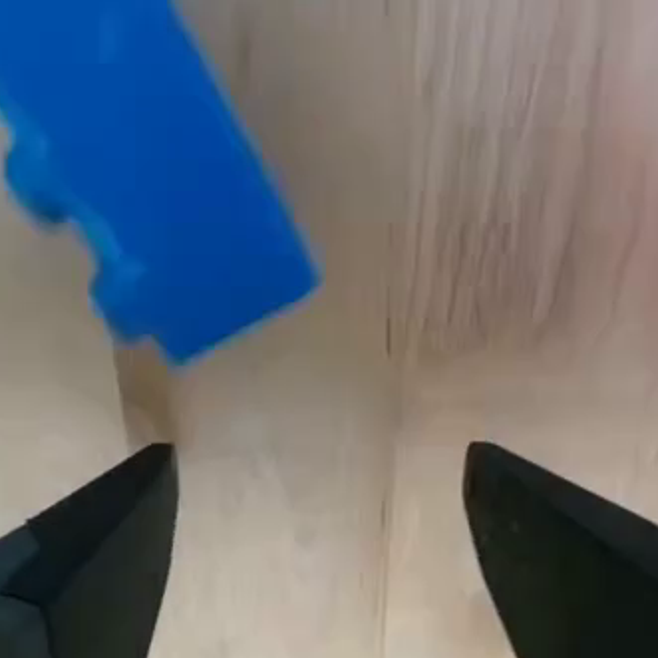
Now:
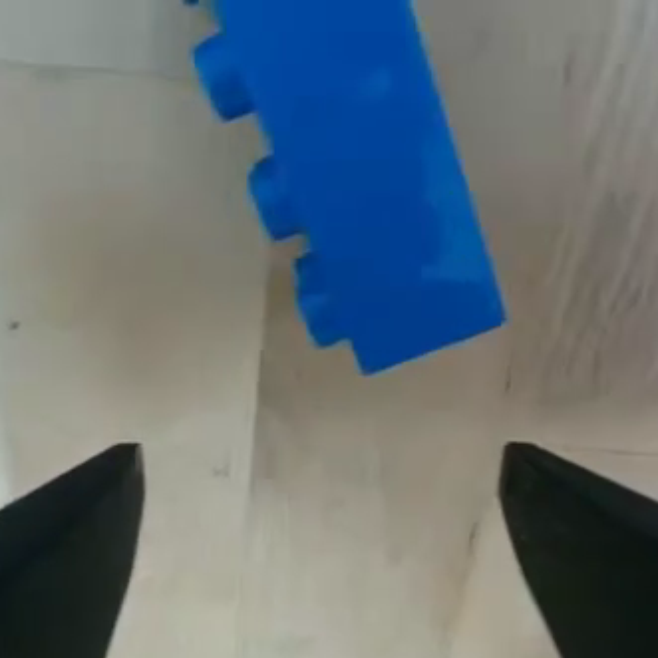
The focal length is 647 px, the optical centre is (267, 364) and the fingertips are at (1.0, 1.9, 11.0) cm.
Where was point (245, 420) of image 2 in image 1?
[116, 421]
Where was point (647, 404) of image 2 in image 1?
[538, 346]
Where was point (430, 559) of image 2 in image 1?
[343, 541]
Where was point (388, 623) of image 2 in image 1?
[313, 612]
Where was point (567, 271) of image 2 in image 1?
[428, 212]
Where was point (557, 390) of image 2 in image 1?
[442, 343]
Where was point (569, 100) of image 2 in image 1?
[395, 20]
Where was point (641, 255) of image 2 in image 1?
[504, 182]
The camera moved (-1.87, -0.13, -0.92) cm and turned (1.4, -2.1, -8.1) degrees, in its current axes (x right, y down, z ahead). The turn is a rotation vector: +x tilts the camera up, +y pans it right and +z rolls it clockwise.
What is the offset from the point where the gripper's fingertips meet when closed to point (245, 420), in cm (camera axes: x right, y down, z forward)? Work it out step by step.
Same point in image 1: (116, 421)
Lens distortion: small
Corrected for the turn = (116, 421) rotated by (-1.4, 2.1, 8.1) degrees = (133, 416)
Disparity in x = 133 - 245 = -112 px
Pixels from centre = 133 - 267 = -134 px
Depth = (focal length * move right - pixels from centre * move ahead) / disparity = (647 * (-1.87) - (-134) * (-0.92)) / (-112) = (-1209.89 - 123.28) / (-112) = -1333.17 / (-112) = 11.9 cm
Right of the camera = (x - centre x) * depth / focal length = (245 - 267) * 11.9 / 647 = -0.4 cm
Down from the camera = (y - centre y) * depth / focal length = (420 - 364) * 11.9 / 647 = 1.0 cm
Offset = (right, down, depth) - fingertips = (-0.4, 1.0, 11.9) - (1.0, 1.9, 11.0) = (-1.4, -0.9, 0.9) cm
Between the fingers? maybe
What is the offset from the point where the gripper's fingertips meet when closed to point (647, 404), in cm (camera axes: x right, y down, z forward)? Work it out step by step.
Same point in image 1: (538, 346)
Lens distortion: small
Corrected for the turn = (538, 346) rotated by (-1.4, 2.1, 8.1) degrees = (565, 402)
Disparity in x = 565 - 647 = -82 px
Pixels from centre = 565 - 267 = 298 px
Depth = (focal length * move right - pixels from centre * move ahead) / disparity = (647 * (-1.87) - 298 * (-0.92)) / (-82) = (-1209.89 - (-274.16)) / (-82) = -935.73 / (-82) = 11.4 cm
Right of the camera = (x - centre x) * depth / focal length = (647 - 267) * 11.4 / 647 = 6.7 cm
Down from the camera = (y - centre y) * depth / focal length = (404 - 364) * 11.4 / 647 = 0.7 cm
Offset = (right, down, depth) - fingertips = (6.7, 0.7, 11.4) - (1.0, 1.9, 11.0) = (5.7, -1.2, 0.4) cm
Between the fingers? no
